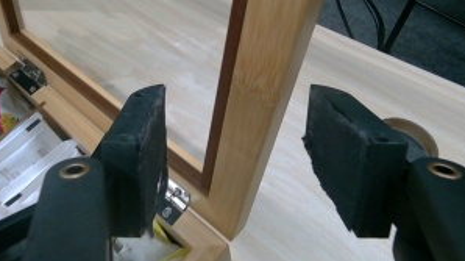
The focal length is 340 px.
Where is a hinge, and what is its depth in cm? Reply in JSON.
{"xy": [177, 199], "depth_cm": 17.8}
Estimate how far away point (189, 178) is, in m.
0.168
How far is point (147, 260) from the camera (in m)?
0.182
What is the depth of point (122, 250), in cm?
18.5
